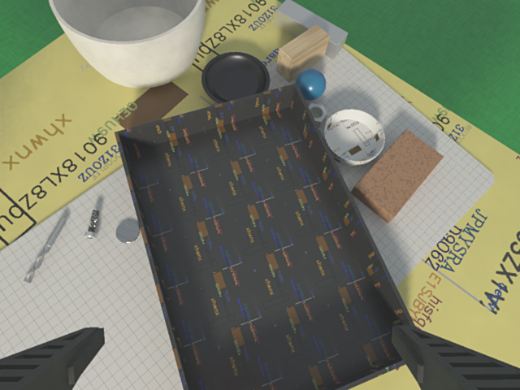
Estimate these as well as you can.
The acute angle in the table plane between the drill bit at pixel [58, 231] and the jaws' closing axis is 70 degrees.
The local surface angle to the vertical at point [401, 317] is 1 degree.
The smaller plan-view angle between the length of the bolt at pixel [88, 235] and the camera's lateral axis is 87 degrees.
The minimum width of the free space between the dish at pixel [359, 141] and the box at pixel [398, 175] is 0.4 centimeters.
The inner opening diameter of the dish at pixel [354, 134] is 7.2 centimeters.
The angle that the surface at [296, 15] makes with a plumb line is 90 degrees.
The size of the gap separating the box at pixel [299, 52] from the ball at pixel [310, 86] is 1.0 centimeters.
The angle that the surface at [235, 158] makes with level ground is 0 degrees.
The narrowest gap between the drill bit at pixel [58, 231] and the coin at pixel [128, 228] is 5.5 centimeters.
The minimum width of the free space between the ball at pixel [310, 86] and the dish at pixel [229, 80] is 3.2 centimeters.
